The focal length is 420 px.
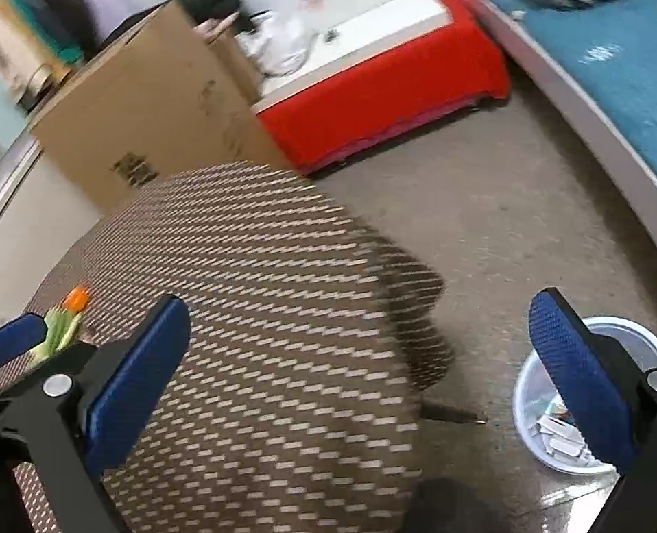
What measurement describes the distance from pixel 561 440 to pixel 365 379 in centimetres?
66.4

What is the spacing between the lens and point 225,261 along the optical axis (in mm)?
339

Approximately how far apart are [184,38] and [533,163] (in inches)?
41.35

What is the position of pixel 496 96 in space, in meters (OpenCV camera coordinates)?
(0.563, -0.550, 1.245)

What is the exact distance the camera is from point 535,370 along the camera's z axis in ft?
1.975

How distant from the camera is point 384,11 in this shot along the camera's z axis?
49.55 inches

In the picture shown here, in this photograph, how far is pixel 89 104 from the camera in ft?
2.742

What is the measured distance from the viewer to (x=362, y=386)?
220 millimetres

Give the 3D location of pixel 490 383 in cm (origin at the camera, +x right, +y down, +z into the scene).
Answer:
(34.2, 26.9, 85.7)

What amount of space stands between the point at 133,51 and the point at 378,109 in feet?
2.607

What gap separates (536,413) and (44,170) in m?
1.304

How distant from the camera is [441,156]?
1.304 metres

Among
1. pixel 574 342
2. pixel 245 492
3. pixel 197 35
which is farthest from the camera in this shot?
pixel 197 35

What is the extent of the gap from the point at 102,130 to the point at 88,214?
0.298m

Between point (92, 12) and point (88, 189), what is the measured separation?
2.426ft

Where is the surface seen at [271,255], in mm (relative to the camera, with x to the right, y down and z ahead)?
(-42, -7, 315)

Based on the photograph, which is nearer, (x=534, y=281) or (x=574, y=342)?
(x=574, y=342)

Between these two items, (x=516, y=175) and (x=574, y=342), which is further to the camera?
(x=516, y=175)

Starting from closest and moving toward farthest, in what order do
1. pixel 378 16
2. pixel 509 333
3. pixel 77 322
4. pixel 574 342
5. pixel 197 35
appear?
pixel 574 342 < pixel 77 322 < pixel 509 333 < pixel 197 35 < pixel 378 16

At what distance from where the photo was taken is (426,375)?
46.2 cm

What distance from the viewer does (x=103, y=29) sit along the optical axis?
1.238 metres

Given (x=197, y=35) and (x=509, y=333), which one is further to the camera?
(x=197, y=35)

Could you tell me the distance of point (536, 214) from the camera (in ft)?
3.338
